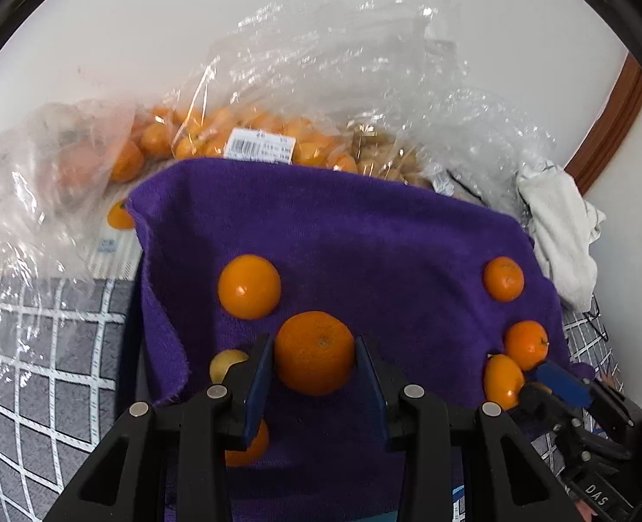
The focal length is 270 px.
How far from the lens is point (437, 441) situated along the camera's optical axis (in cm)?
5.3

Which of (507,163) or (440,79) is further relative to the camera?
(507,163)

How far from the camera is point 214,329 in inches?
5.25

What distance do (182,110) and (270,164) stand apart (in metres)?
0.12

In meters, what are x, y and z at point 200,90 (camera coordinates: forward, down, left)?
(0.181, -0.152, 0.104)

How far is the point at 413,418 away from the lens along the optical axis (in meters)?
0.07

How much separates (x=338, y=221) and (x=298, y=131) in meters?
0.09

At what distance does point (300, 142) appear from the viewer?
208 mm

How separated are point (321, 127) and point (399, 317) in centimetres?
18.1

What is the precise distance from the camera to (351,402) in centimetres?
13.1

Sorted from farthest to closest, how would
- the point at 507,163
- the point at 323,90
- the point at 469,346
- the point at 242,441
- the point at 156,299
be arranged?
the point at 507,163 → the point at 323,90 → the point at 469,346 → the point at 156,299 → the point at 242,441

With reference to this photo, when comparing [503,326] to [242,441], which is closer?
[242,441]

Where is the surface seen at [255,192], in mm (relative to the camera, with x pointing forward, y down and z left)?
(175, -47, 44)

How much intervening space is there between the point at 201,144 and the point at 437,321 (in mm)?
234

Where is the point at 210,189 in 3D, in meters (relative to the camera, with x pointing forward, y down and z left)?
(0.163, -0.048, 0.073)

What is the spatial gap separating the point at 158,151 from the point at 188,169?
0.08m

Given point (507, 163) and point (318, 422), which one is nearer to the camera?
point (318, 422)

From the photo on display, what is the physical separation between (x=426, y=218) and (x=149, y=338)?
21.7 cm

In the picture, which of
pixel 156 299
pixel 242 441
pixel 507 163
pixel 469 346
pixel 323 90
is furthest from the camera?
pixel 507 163

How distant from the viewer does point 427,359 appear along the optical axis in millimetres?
157

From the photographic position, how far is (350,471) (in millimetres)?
108

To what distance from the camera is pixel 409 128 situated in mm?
239

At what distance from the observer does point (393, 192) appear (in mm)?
199
